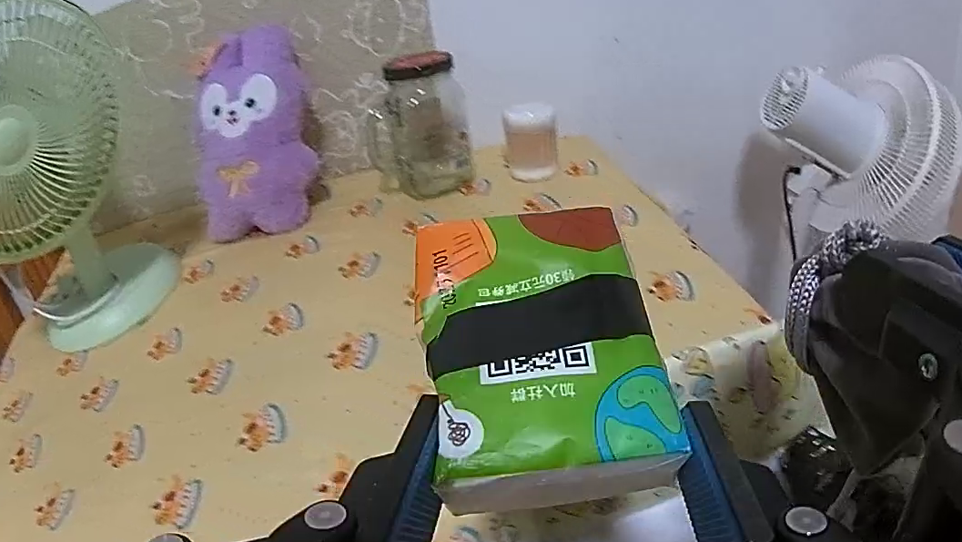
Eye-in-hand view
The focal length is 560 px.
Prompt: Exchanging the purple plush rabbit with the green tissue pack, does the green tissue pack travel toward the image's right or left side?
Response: left

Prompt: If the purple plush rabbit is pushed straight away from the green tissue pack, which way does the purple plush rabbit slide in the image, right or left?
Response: left

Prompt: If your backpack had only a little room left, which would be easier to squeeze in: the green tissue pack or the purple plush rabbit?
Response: the green tissue pack

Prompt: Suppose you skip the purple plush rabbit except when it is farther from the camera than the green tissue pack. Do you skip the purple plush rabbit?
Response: no

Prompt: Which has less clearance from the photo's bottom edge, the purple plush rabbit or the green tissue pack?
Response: the green tissue pack

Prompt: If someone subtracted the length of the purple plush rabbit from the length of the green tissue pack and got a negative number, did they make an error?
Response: no

